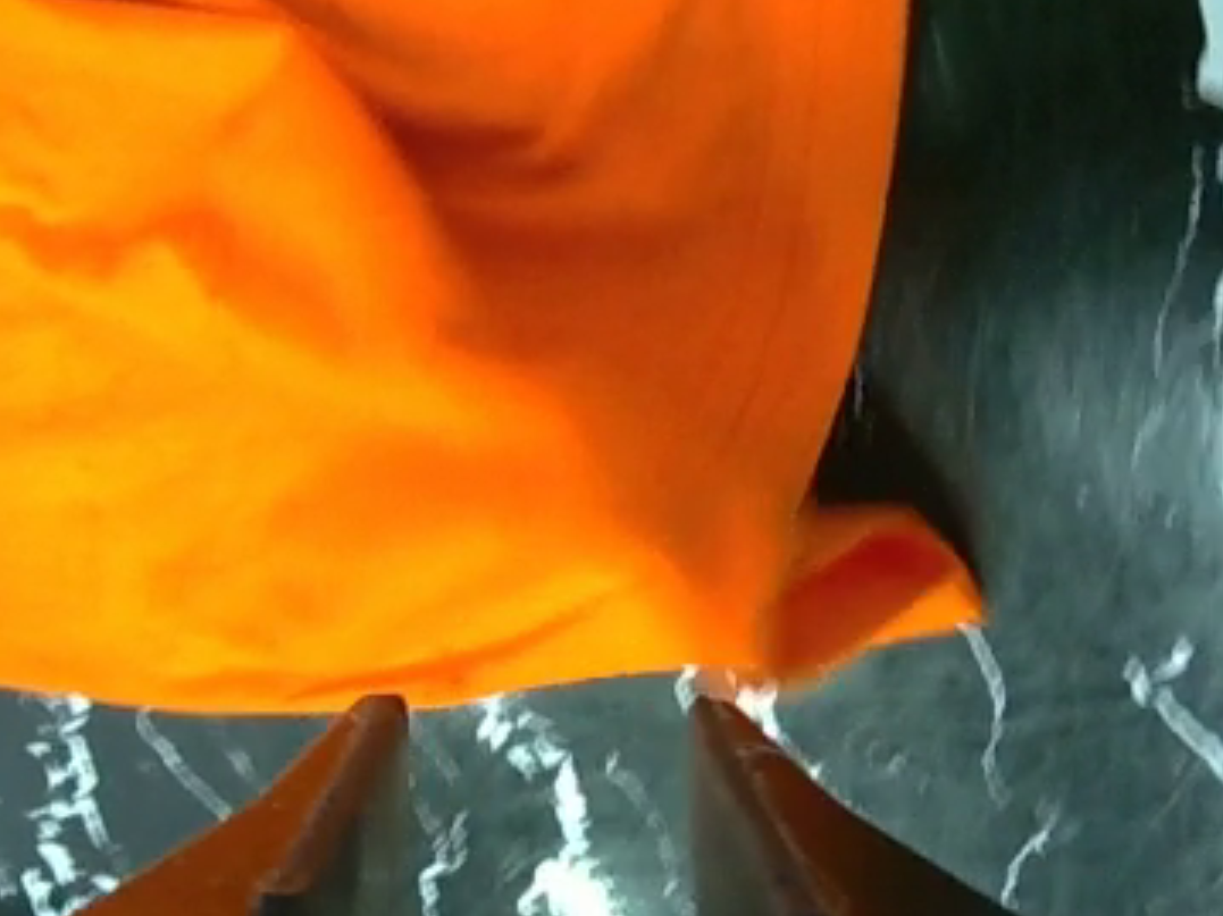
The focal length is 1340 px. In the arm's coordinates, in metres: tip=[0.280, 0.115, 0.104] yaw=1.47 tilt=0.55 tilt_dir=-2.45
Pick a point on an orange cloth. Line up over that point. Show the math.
Orange cloth: pixel (223, 219)
Where the gripper would land: (760, 441)
Error right in the picture ~ -0.099 m
Error up in the picture ~ 0.028 m
Picture right, in the arm's axes = (cos(yaw), sin(yaw)) = (cos(1.47), sin(1.47)) = (0.101, 0.995)
Picture up, in the arm's axes = (-sin(yaw), cos(yaw)) = (-0.995, 0.101)
Move = error right * picture right + error up * picture up = -0.099 * (0.101, 0.995) + 0.028 * (-0.995, 0.101) = (-0.038, -0.096) m
New position = tip + move = (0.280, 0.115) + (-0.038, -0.096) = (0.242, 0.019) m
Length of the move = sqrt((-0.038)**2 + (-0.096)**2) = 0.103 m
Lined up before moving (within 0.02 m)? 0.103 >= 0.02, so no
